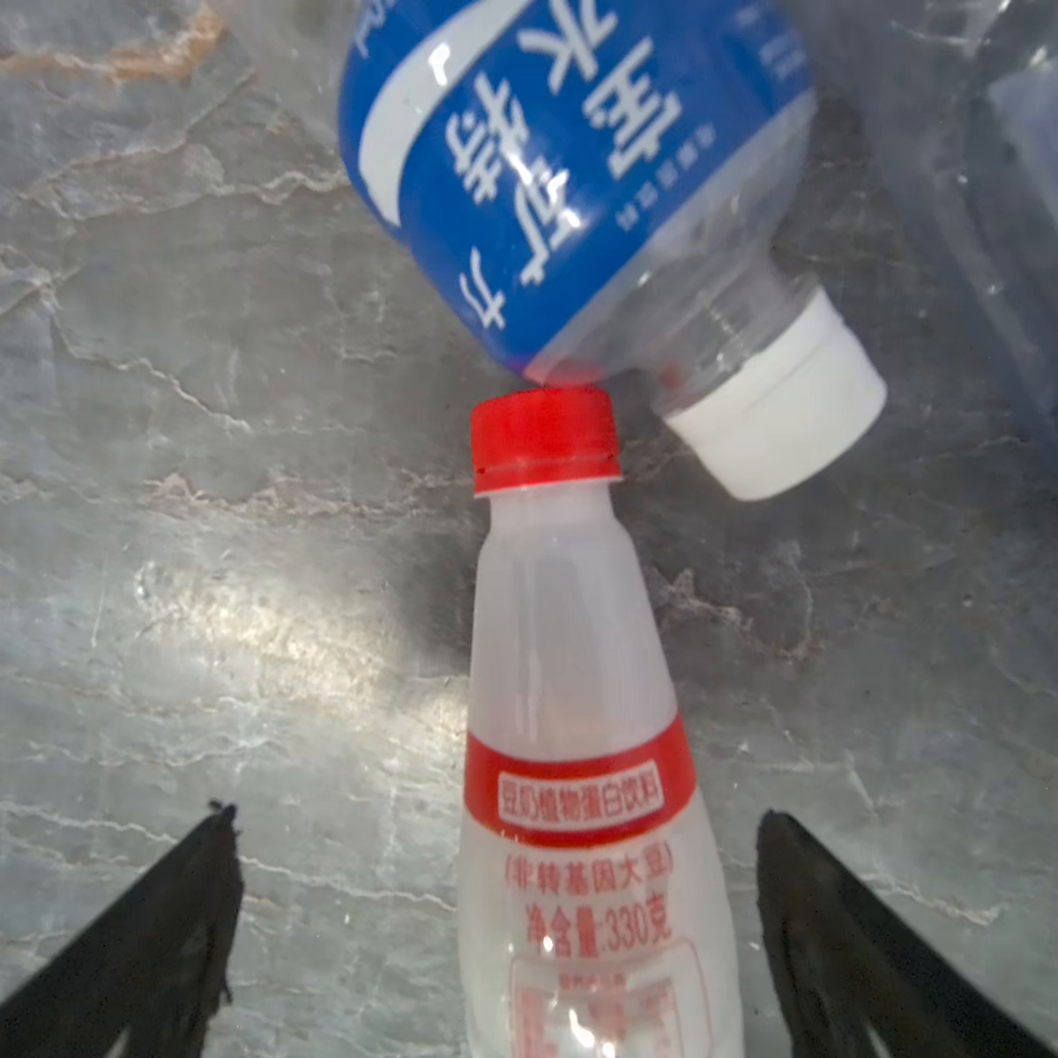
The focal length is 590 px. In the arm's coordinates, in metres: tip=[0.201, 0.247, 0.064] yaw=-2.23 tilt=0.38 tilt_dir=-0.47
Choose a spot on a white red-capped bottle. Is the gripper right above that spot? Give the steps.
White red-capped bottle: at (596, 923)
Going straight down, the gripper lands at: (495, 802)
Gap right in the picture ≈ 0.017 m
Gap up in the picture ≈ -0.014 m
Picture right, in the arm's axes = (cos(yaw), sin(yaw)) = (cos(-2.23), sin(-2.23)) = (-0.612, -0.790)
Picture up, in the arm's axes = (-sin(yaw), cos(yaw)) = (0.790, -0.612)
Move = gap right * picture right + gap up * picture up = 0.017 * (-0.612, -0.790) + (-0.014) * (0.790, -0.612) = (-0.021, -0.005) m
New position = tip + move = (0.201, 0.247) + (-0.021, -0.005) = (0.180, 0.242) m
Length of the move = sqrt((-0.021)^2 + (-0.005)^2) = 0.022 m
Lined up (within 0.02 m)? 0.022 >= 0.02, so no
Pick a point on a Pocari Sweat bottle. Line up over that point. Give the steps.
Pocari Sweat bottle: at (572, 145)
Going straight down, the gripper lands at: (495, 802)
Gap right in the picture ≈ 0.012 m
Gap up in the picture ≈ 0.094 m
Picture right, in the arm's axes = (cos(yaw), sin(yaw)) = (cos(-2.23), sin(-2.23)) = (-0.612, -0.790)
Picture up, in the arm's axes = (-sin(yaw), cos(yaw)) = (0.790, -0.612)
Move = gap right * picture right + gap up * picture up = 0.012 * (-0.612, -0.790) + 0.094 * (0.790, -0.612) = (0.067, -0.067) m
New position = tip + move = (0.201, 0.247) + (0.067, -0.067) = (0.268, 0.180) m
Length of the move = sqrt(0.067^2 + (-0.067)^2) = 0.095 m
Lined up before moving (within 0.02 m)? 0.095 >= 0.02, so no
